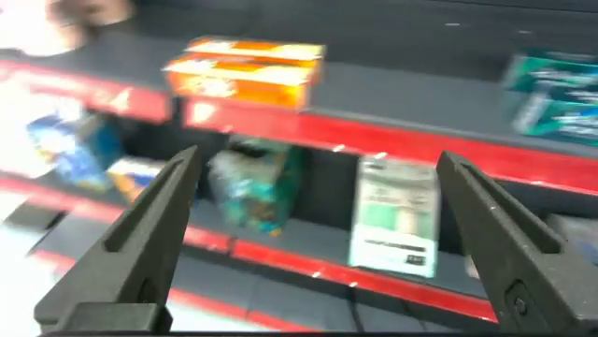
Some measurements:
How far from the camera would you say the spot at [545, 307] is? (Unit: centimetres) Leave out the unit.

6.7

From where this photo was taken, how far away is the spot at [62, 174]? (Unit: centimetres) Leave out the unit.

80.3

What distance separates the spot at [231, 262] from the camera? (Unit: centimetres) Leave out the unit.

102.5

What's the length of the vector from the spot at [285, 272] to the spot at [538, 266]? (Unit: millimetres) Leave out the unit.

988

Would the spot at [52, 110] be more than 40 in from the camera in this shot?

no

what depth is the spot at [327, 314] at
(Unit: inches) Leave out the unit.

36.7

